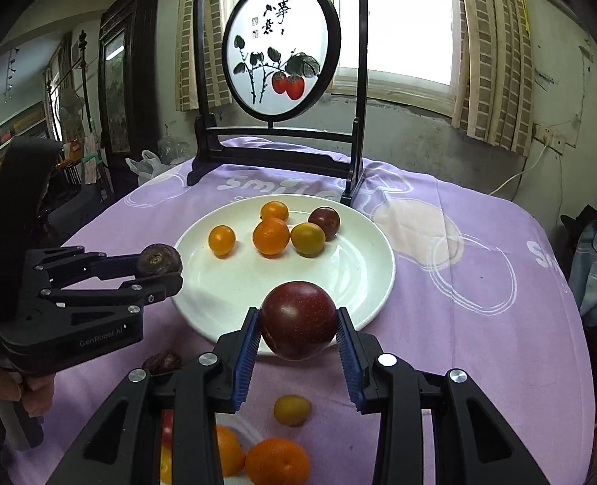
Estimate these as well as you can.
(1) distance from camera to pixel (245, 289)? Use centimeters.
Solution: 25.6cm
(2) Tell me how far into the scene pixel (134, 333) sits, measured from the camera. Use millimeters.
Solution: 96mm
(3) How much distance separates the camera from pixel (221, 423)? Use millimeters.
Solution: 148mm
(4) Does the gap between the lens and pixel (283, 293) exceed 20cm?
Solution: No
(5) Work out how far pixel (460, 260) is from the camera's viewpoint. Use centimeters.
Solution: 28.1cm
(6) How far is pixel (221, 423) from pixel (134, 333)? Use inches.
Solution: 4.5in
